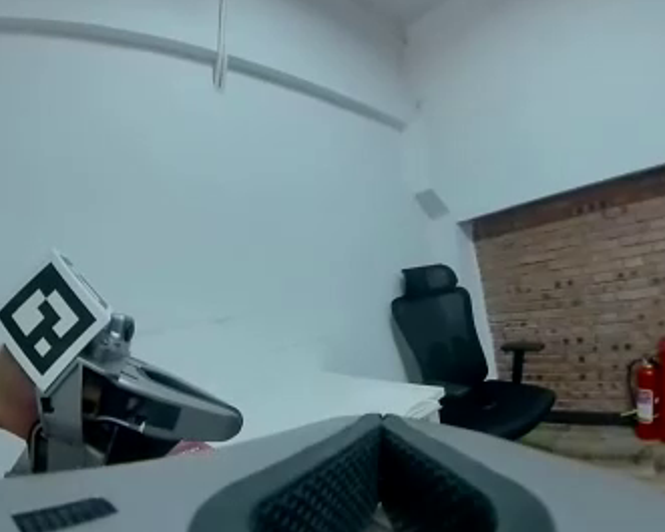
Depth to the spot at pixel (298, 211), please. 1.30 m
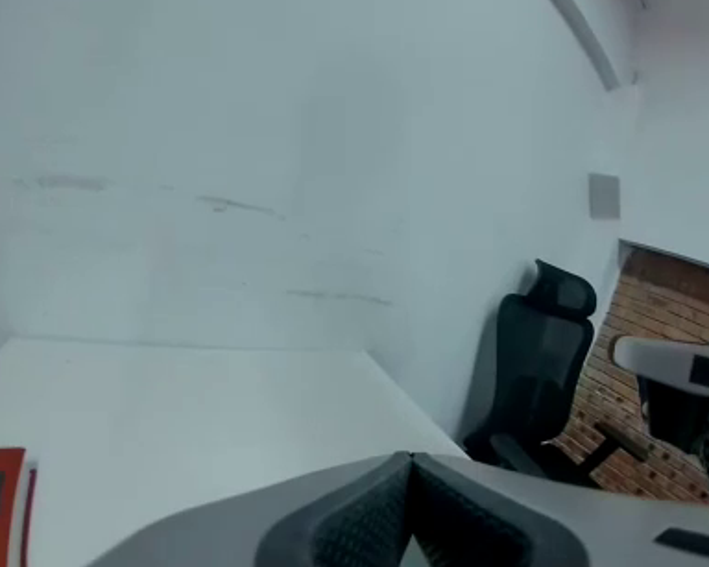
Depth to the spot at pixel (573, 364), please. 0.85 m
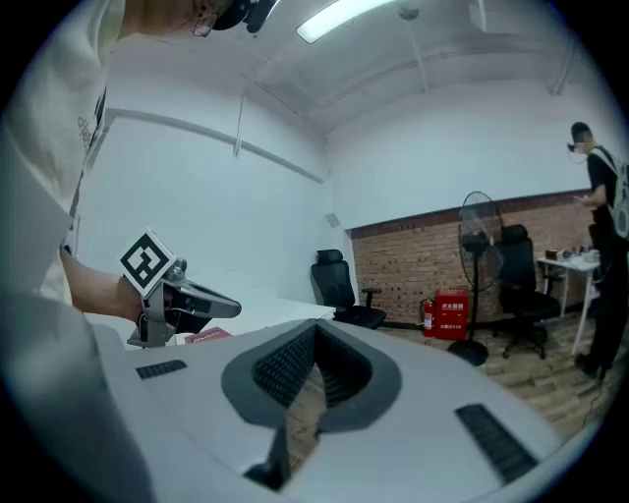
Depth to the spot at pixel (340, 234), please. 1.98 m
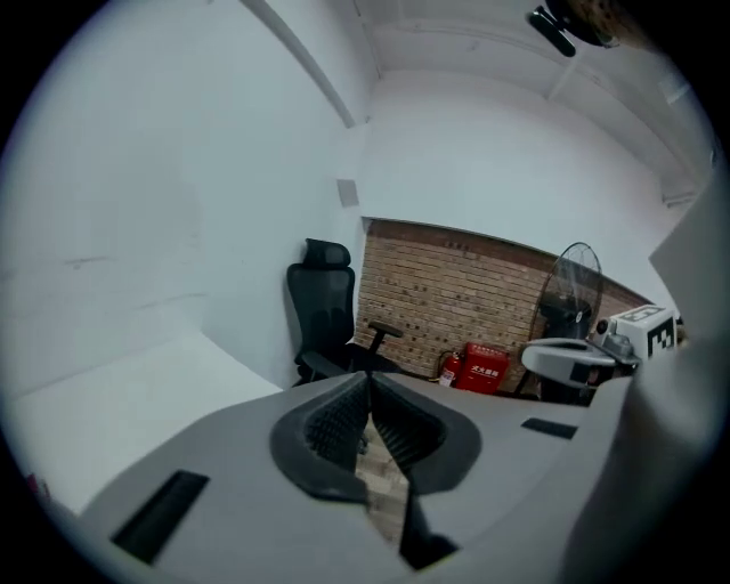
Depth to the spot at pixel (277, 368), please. 0.93 m
